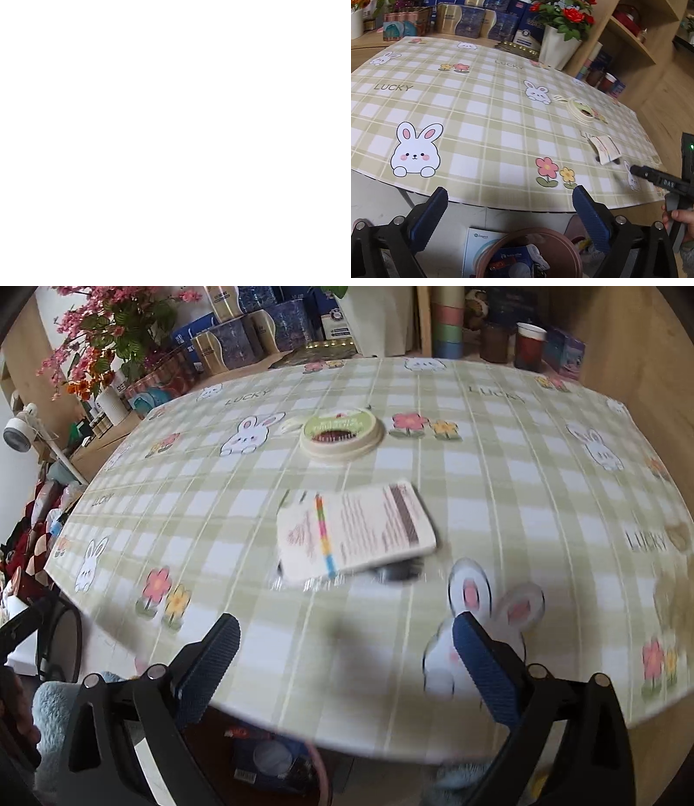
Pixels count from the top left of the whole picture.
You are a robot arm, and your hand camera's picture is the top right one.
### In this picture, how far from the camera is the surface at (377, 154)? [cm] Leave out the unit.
14.5

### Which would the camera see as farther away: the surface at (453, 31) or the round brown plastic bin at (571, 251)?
surface at (453, 31)

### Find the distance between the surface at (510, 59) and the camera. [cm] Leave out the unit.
50.0

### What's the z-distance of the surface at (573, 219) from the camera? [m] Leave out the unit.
0.720

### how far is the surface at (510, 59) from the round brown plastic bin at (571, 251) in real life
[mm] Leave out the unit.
618

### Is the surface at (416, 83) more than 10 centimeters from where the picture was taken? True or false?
True.

